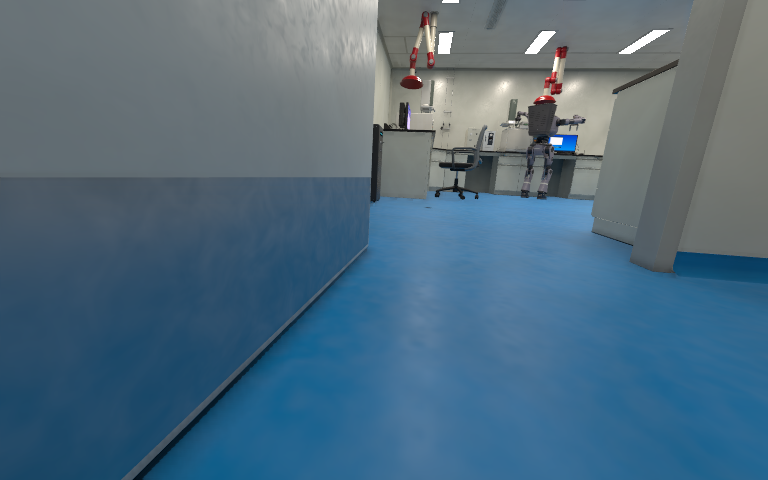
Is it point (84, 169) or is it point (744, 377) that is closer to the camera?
point (84, 169)

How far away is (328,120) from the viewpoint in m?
0.599

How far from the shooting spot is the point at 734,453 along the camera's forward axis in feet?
1.019

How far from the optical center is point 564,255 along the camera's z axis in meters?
1.132

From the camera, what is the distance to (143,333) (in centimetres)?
24.3

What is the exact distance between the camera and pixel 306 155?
0.514 metres

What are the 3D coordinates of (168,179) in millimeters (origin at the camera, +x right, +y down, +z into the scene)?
(-188, -53, 253)

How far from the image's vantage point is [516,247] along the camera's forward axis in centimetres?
122.6

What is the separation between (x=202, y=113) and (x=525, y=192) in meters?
5.478

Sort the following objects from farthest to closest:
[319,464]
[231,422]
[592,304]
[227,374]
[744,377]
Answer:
[592,304], [744,377], [227,374], [231,422], [319,464]

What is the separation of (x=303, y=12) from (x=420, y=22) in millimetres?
4971

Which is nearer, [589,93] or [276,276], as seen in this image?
[276,276]

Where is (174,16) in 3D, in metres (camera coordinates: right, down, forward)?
(-0.178, -0.190, 0.247)

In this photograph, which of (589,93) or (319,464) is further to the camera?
(589,93)

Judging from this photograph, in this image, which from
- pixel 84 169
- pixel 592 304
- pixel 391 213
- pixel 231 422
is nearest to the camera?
pixel 84 169

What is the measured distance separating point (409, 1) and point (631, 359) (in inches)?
189.65

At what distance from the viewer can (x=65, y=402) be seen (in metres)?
0.194

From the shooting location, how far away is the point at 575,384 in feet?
1.329

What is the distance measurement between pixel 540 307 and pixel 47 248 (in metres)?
0.743

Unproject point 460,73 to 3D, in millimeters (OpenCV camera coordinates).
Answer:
(1629, -3545, 6178)

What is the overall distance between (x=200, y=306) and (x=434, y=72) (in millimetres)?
7103

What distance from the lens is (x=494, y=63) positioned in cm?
581.0

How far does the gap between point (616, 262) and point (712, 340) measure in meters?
0.585
